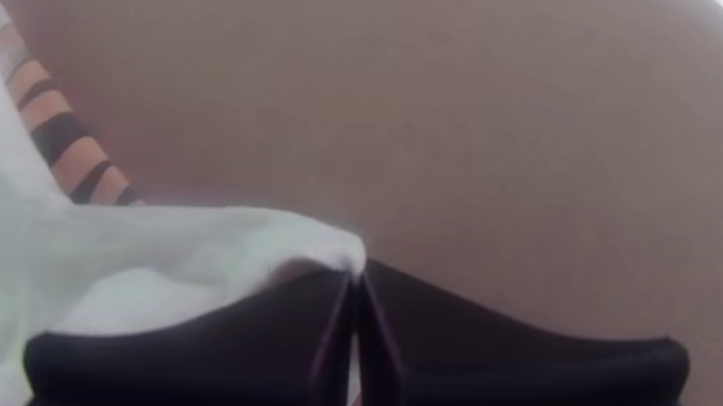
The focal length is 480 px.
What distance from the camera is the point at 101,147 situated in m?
0.175

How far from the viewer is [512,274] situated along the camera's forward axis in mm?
146

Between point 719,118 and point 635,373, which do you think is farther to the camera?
point 719,118

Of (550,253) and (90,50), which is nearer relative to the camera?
(550,253)

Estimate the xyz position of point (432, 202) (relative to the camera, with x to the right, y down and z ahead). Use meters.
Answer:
(0.023, 0.000, 0.153)

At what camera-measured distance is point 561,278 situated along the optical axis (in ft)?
0.470

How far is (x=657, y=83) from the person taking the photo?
5.74 inches

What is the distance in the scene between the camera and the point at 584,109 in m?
0.149

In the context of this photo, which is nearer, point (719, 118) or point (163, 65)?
point (719, 118)

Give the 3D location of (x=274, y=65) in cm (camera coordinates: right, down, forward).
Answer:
(-3.2, -5.0, 16.8)

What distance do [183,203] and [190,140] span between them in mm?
24

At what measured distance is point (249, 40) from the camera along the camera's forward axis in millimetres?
172

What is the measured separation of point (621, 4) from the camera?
15.2cm

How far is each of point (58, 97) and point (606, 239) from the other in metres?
0.227

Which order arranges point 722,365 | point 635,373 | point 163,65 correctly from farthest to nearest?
point 163,65 > point 722,365 > point 635,373

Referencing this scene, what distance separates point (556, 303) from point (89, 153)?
185 mm

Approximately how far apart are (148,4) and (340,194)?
4.88 inches

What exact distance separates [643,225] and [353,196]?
0.328 feet

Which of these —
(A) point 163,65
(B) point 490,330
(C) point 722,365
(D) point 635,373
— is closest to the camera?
(D) point 635,373

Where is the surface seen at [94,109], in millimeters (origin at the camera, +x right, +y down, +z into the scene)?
(-115, -37, 178)

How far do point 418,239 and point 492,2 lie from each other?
0.091 metres

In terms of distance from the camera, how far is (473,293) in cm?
14.7

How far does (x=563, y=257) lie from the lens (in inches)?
5.67
